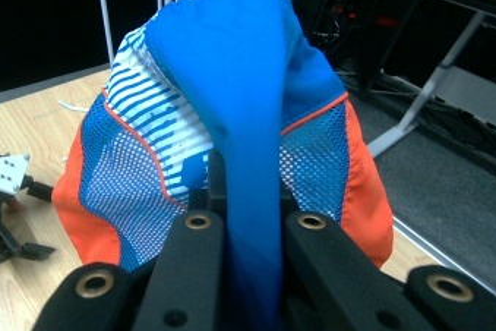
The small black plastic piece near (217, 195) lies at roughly 0.100 m from the camera.
